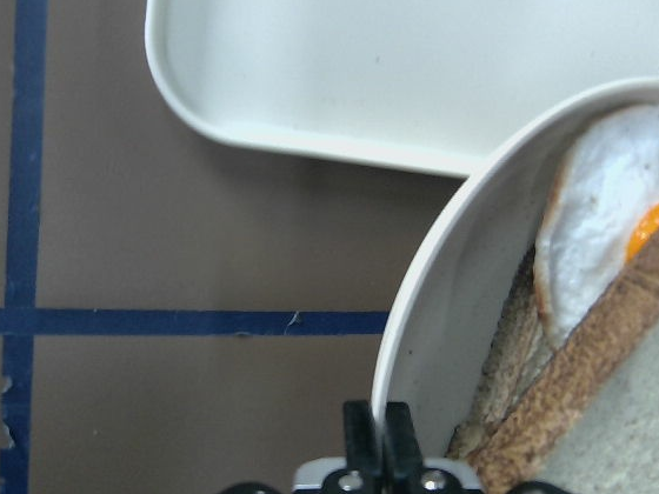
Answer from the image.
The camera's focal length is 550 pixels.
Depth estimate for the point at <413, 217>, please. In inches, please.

9.2 in or so.

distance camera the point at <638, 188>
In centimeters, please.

Roughly 19.8 cm.

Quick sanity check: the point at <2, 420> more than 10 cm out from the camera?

Yes.

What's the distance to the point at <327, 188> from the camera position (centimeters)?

I'd estimate 22.1 cm.

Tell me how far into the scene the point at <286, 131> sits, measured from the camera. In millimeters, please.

Around 211 mm.

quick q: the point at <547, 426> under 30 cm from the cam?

Yes.

